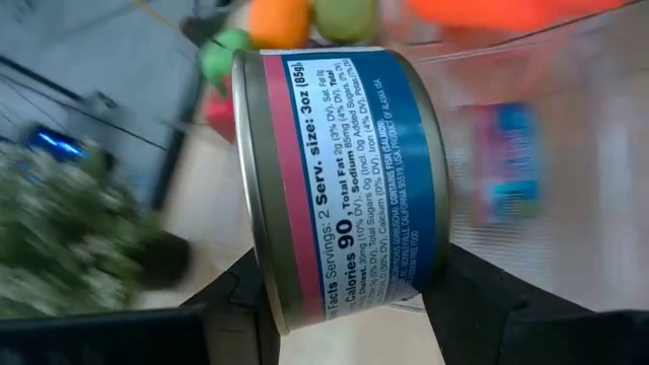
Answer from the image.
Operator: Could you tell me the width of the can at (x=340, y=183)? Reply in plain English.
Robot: It measures about 1.8 in.
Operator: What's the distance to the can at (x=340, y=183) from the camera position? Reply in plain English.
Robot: 2.7 in from the camera.
